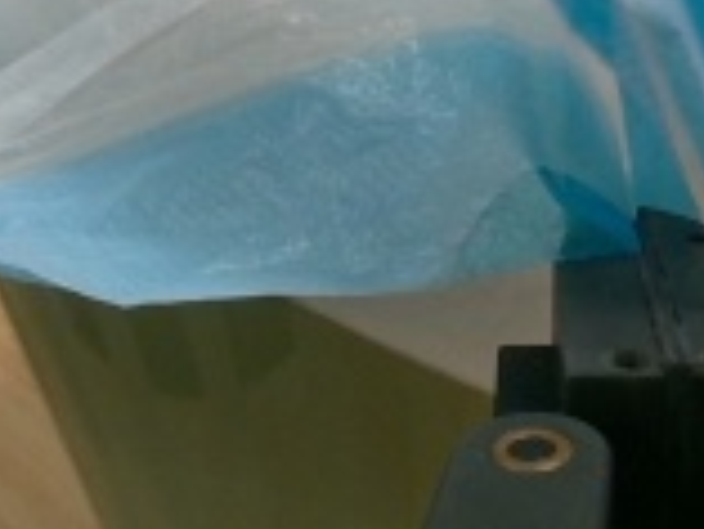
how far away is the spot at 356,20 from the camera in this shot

Estimated at 115 millimeters.

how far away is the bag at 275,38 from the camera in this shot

Estimated at 118 millimeters.

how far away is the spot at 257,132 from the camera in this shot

Estimated at 114 millimeters.

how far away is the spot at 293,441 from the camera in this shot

Estimated at 192 millimeters.

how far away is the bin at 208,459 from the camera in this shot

Estimated at 208 millimeters.

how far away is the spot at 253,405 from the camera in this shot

Estimated at 191 millimeters.

